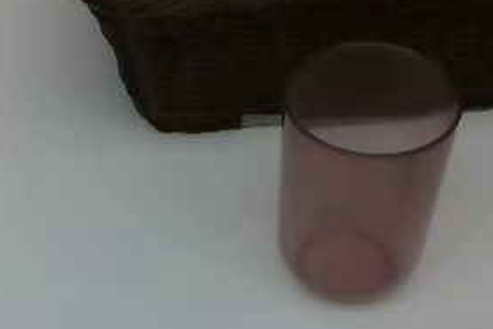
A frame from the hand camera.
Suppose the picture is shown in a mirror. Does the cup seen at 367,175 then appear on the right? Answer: no
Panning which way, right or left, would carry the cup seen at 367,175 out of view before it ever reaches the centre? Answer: left
